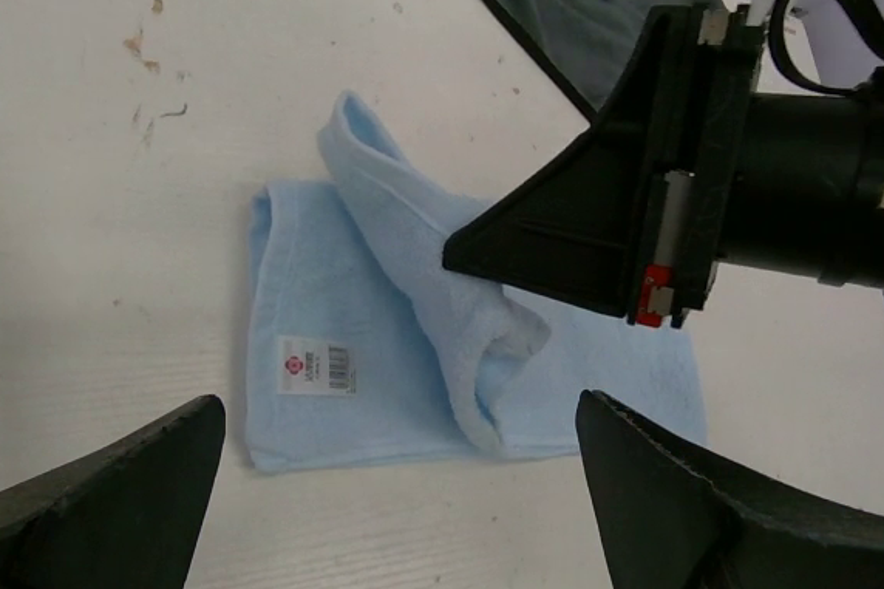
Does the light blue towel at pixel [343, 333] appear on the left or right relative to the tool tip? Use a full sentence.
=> With respect to the fingers, the light blue towel at pixel [343, 333] is located on the left.
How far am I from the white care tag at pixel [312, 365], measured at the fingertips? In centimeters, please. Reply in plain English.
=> Straight-line range from the fingertips to the white care tag at pixel [312, 365]: 18.7 cm.
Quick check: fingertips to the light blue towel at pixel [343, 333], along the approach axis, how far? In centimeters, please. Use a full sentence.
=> The forward distance from the fingertips along the gripper's axis to the light blue towel at pixel [343, 333] is 13.2 cm.
